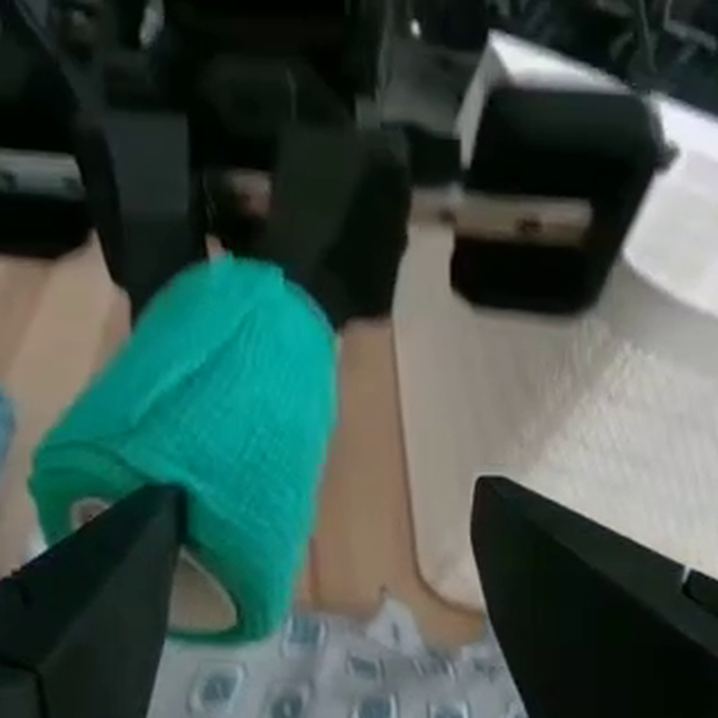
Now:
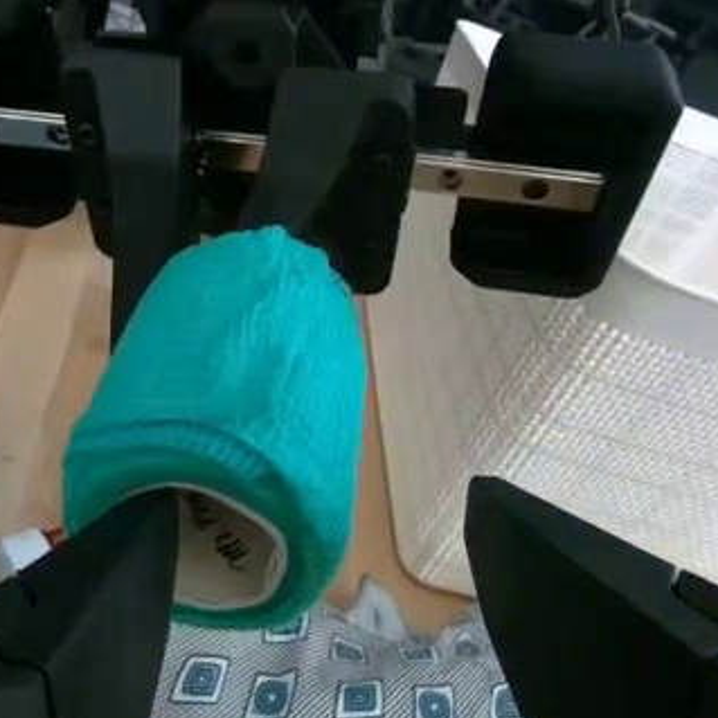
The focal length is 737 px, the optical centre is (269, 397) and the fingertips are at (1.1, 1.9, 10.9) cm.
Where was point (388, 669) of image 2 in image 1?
[403, 684]
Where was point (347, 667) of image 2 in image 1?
[363, 681]
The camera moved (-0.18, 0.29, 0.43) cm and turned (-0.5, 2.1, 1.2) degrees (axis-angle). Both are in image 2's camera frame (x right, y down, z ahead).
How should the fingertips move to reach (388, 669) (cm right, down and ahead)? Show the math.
In image 1: (403, 684)
Lens distortion: small
Without the rotation = (403, 684) rotated by (0.5, -2.1, -1.2) degrees = (381, 672)
Parallax in x = 381 - 388 = -7 px, too small to triangulate
Depth by eye ≈ 27.2 cm
Right of the camera = (x - centre x) · depth / focal length = (388 - 269) · 27.2 / 737 = 4.4 cm
Down from the camera = (y - centre y) · depth / focal length = (669 - 397) · 27.2 / 737 = 10.0 cm
Offset = (right, down, depth) - fingertips = (4.4, 10.0, 27.2) - (1.1, 1.9, 10.9) = (3.3, 8.1, 16.3) cm
If I closed now, would that point be between the fingertips? no
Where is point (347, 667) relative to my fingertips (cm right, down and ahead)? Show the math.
In image 1: (363, 681)
Lens distortion: small
Without the rotation = (363, 681) rotated by (0.5, -2.1, -1.2) degrees = (341, 671)
Parallax in x = 341 - 347 = -6 px, too small to triangulate
Depth by eye ≈ 27.0 cm
Right of the camera = (x - centre x) · depth / focal length = (347 - 269) · 27.0 / 737 = 2.9 cm
Down from the camera = (y - centre y) · depth / focal length = (667 - 397) · 27.0 / 737 = 9.9 cm
Offset = (right, down, depth) - fingertips = (2.9, 9.9, 27.0) - (1.1, 1.9, 10.9) = (1.8, 8.0, 16.1) cm
If I closed now, would that point be between the fingertips? no
